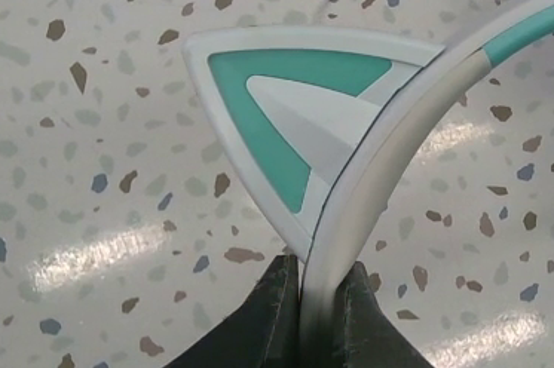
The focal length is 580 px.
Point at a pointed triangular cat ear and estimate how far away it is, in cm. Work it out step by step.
Location: (291, 95)
Edge pixels: (194, 35), (358, 143)
Apparent span = √((358 - 194)² + (143 - 35)²) = 196 px
True span ≈ 3.9 cm
Distance from the camera = focal length · true span / apparent span = 580 · 3.9 / 196 = 11.5 cm
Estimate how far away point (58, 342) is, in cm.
43.6
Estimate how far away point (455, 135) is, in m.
0.50
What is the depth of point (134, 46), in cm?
48.1
